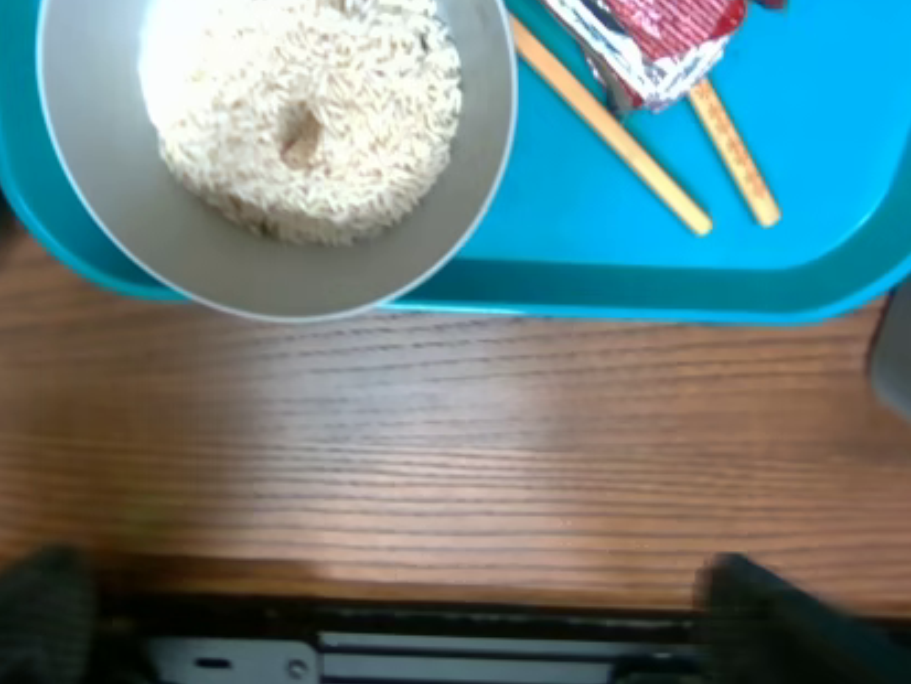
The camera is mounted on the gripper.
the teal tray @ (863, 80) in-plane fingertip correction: Right: 14.4 cm; up: 4.5 cm.
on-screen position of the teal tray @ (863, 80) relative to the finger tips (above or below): Above.
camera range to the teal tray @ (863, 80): 21.8 cm.
